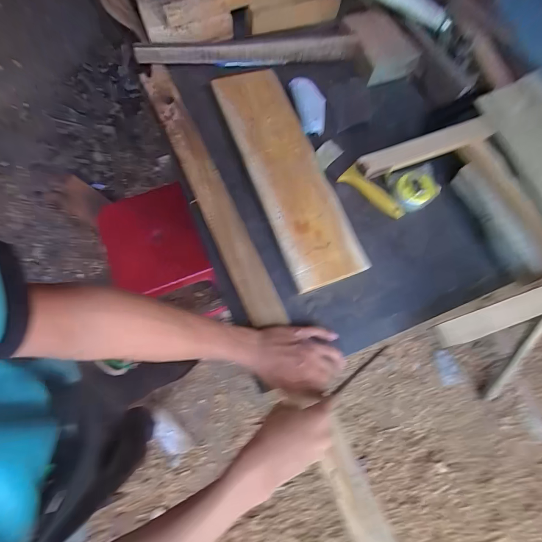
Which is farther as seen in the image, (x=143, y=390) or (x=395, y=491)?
(x=395, y=491)

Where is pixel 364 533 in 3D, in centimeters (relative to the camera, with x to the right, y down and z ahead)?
(11.1, 31.4, 34.2)

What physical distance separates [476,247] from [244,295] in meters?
0.37

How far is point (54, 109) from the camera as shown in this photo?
1.44 m

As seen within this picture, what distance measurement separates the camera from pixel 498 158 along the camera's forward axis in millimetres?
456

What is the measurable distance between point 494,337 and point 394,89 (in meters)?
0.91

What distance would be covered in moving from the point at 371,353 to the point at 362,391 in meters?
0.14

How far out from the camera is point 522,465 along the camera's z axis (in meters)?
0.97

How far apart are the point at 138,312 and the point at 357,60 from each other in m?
0.59

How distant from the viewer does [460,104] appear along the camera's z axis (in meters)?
0.54

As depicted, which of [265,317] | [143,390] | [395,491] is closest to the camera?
[265,317]

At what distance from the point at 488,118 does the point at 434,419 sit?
975mm

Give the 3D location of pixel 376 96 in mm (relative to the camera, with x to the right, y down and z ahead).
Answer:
(193, -320, 555)

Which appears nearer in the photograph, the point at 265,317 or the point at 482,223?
the point at 265,317

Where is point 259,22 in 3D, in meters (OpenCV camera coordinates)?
(-0.025, -0.492, 0.595)

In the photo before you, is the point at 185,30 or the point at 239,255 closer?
the point at 239,255

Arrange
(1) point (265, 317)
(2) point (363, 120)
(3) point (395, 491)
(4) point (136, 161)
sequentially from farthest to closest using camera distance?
1. (4) point (136, 161)
2. (3) point (395, 491)
3. (2) point (363, 120)
4. (1) point (265, 317)

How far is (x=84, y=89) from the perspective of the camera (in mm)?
1383

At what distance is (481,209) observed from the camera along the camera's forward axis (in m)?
0.47

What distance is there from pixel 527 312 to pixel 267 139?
0.45 metres

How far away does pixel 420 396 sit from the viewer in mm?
1051

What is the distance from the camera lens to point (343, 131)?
0.53m

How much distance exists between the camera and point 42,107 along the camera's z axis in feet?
4.76
